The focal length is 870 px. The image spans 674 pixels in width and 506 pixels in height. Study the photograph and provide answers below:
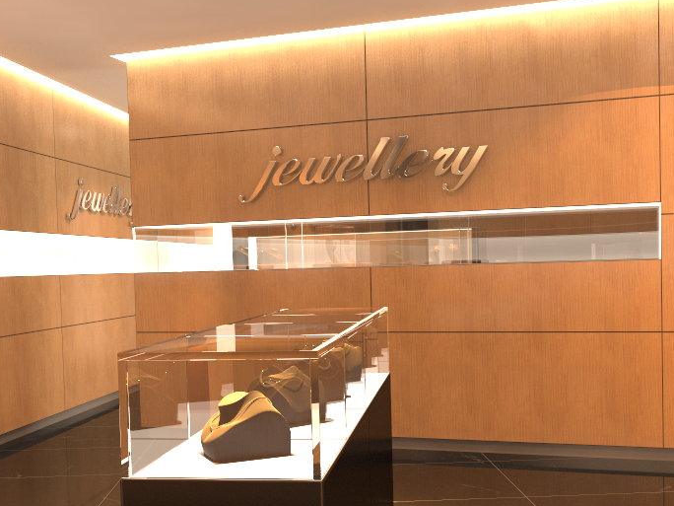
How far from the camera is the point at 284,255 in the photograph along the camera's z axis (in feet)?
23.4

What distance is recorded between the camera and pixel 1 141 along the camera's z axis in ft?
24.9

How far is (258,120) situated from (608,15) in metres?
2.78

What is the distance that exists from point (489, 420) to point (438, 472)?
2.52 feet

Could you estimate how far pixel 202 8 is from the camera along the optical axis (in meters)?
6.29

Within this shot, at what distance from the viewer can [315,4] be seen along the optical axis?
20.6 feet

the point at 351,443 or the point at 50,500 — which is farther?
the point at 50,500

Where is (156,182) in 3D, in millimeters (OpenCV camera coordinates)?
(-1552, -598, 7521)

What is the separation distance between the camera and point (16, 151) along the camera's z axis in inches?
309

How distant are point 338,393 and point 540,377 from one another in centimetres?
395

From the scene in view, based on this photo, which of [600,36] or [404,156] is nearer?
[600,36]

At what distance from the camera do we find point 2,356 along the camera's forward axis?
7.43 m

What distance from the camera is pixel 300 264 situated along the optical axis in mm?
7102

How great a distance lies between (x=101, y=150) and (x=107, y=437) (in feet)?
11.6

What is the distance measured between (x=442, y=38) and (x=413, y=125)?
679mm

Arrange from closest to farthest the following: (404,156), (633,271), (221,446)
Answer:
1. (221,446)
2. (633,271)
3. (404,156)

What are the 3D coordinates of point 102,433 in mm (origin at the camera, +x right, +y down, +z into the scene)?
(-2130, 1640, 7841)

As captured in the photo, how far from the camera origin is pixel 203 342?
2.83 m

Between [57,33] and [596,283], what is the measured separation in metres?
4.48

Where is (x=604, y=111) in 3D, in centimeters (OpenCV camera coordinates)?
(192, -101, 636)

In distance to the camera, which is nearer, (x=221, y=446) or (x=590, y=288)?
(x=221, y=446)

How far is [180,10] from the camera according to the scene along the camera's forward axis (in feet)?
20.7

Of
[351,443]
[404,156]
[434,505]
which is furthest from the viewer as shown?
[404,156]
